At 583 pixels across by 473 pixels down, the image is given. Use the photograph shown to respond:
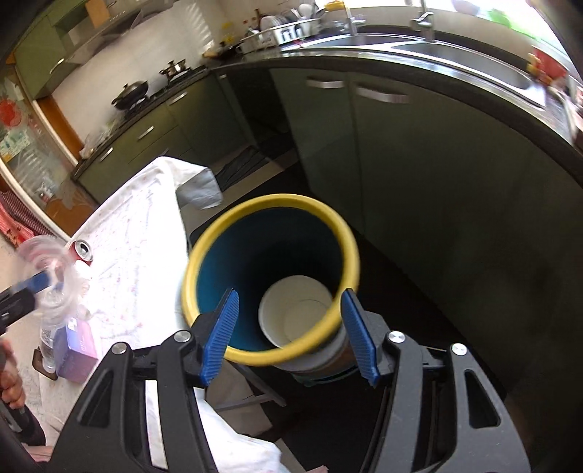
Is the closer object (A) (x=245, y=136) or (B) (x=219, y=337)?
(B) (x=219, y=337)

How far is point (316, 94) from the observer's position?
0.540 m

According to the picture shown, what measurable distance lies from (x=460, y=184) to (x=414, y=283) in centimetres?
51.4

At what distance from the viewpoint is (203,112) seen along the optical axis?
133.4 cm

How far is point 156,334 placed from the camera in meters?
0.209

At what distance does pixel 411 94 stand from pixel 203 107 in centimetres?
146.6

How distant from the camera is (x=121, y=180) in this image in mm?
1291

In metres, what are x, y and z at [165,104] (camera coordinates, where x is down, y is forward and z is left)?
(-0.912, 1.157, 0.843)

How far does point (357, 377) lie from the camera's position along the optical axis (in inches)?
26.18

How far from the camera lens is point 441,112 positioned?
0.876 ft

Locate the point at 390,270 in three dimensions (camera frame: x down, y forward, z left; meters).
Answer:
(0.126, 0.827, -0.406)

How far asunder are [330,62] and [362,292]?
2.543ft

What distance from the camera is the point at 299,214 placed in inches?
12.93

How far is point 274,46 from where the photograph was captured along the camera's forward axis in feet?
2.788

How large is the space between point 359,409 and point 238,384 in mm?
511

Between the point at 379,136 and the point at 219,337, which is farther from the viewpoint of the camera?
the point at 379,136

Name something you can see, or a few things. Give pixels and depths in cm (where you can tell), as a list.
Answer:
- blurred clear cup [54,262]
- bin [269,203]: 33.5 cm
- white paper cup [295,316]: 36.9 cm
- red can [81,251]
- water bottle [49,327]
- purple box [78,345]

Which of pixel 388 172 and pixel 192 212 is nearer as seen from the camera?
pixel 388 172
